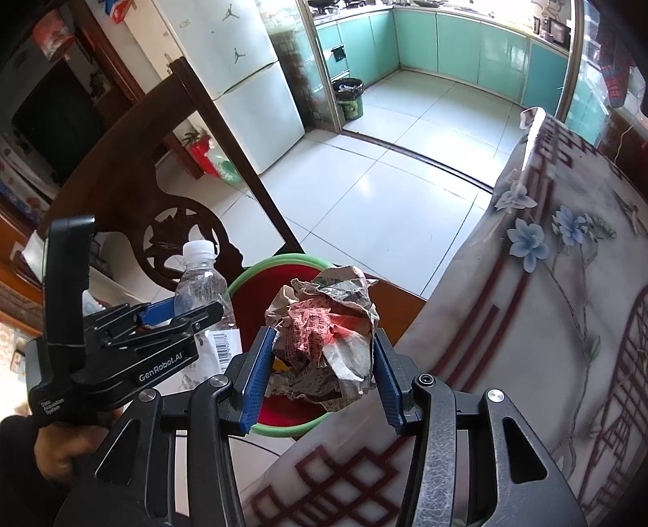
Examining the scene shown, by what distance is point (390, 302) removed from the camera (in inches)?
19.75

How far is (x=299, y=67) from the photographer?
1.192 meters

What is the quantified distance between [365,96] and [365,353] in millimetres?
2215

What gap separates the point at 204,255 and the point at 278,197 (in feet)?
4.036

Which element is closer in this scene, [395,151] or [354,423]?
[354,423]

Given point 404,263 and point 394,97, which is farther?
point 394,97

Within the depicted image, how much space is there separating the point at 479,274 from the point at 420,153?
134.5 centimetres

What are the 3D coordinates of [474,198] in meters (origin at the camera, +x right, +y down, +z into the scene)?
(0.791, -0.345, 1.059)

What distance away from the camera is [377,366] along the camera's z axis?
9.5cm

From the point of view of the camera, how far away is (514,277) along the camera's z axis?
0.617 feet

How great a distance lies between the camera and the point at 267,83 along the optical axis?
1.114 m

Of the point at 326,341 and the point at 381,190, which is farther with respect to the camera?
the point at 381,190

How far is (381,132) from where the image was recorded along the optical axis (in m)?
1.442

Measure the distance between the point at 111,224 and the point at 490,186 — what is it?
1.516 m

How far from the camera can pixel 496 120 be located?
4.204 ft

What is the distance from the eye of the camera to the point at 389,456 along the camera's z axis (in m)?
0.153

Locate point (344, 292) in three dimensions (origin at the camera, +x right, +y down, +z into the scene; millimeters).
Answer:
(12, 13, 123)

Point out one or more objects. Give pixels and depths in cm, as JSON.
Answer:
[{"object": "crumpled paper wad", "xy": [324, 337], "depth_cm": 10.1}]
